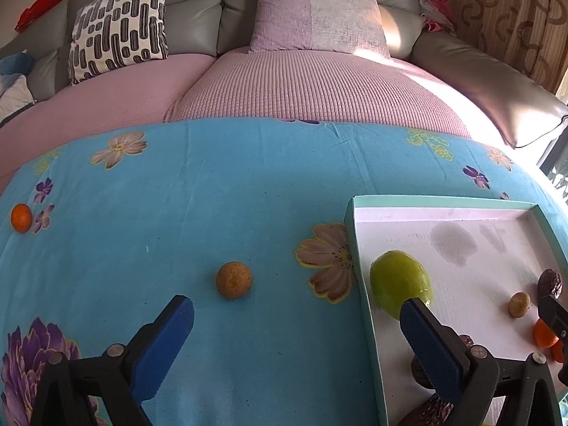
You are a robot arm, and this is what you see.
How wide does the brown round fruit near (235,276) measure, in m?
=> My estimate is 0.026 meters.
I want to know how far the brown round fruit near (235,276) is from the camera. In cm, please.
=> 16.0 centimeters from the camera.
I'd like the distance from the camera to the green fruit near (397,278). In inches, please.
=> 5.8 inches from the camera.
